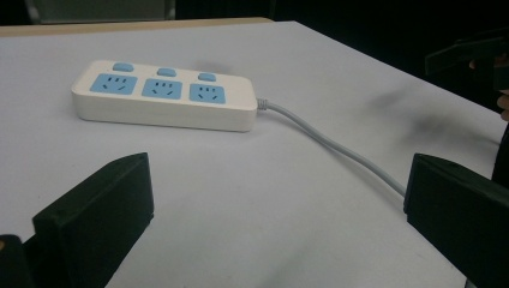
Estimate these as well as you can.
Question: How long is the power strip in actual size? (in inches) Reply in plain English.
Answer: 6 inches end to end.

